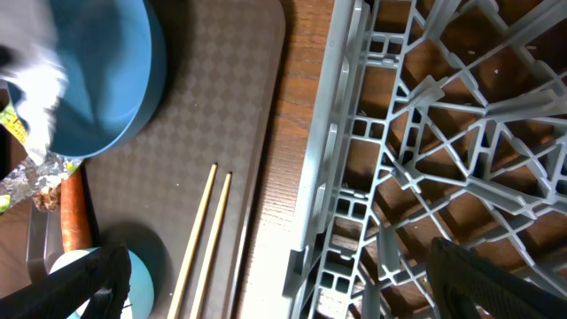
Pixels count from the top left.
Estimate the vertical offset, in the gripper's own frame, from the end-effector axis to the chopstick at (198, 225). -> Down 4.7 inches
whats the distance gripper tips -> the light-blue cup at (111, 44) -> Approx. 13.4 inches
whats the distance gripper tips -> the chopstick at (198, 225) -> Approx. 9.0 inches
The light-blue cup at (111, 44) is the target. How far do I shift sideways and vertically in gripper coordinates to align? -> Left 7.7 inches / up 2.1 inches
